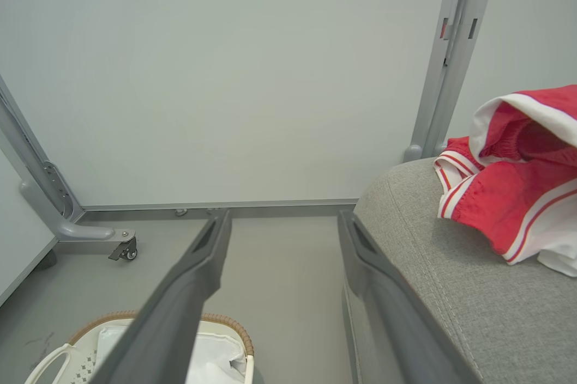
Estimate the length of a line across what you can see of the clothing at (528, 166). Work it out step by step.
Real span ≈ 13.5 cm
Opposite edges: (528, 90), (528, 257)
Span in the image = 257 − 90 = 167 px
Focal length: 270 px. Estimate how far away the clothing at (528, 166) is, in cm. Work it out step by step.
Distance = focal length × real span ÷ span in the image = 270 × 13.5 ÷ 167 = 21.8 cm
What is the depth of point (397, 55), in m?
0.543
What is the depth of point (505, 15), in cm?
48.5
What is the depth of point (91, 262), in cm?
73.6
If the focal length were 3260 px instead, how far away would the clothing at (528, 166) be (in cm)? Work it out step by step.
Distance = focal length × real span ÷ span in the image = 3260 × 13.5 ÷ 167 = 263.5 cm
